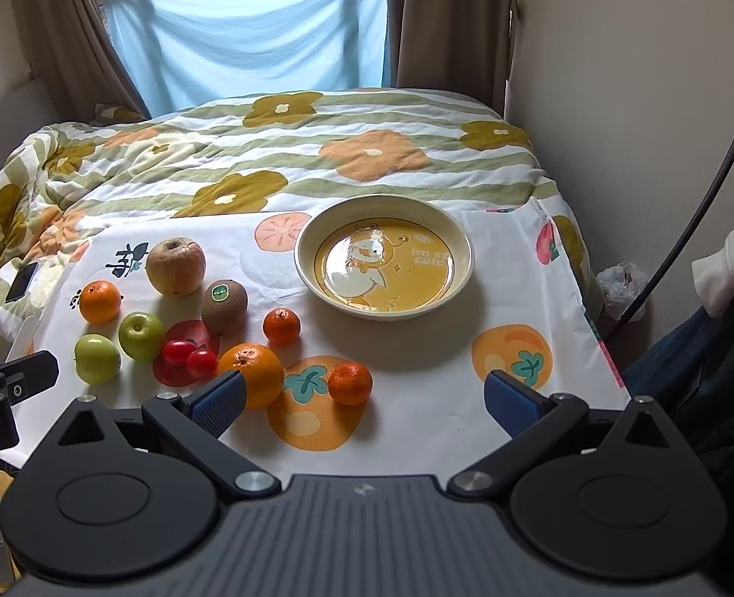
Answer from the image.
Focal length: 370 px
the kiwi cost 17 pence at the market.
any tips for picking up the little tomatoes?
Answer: grip gently so they don't squash
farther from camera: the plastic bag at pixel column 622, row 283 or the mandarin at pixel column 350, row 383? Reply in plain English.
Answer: For the plastic bag at pixel column 622, row 283 versus the mandarin at pixel column 350, row 383, the deeper object is the plastic bag.
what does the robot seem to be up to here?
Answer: putting fruit in the bowl
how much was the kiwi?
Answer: the kiwi was 17 pence.
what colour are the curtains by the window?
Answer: the curtains are brown.
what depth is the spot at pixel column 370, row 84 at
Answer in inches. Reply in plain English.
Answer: The spot at pixel column 370, row 84 appears at a camera distance of 60.1 inches.
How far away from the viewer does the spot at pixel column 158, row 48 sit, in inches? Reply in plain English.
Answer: The z-distance from the camera to the spot at pixel column 158, row 48 is 48.3 inches.
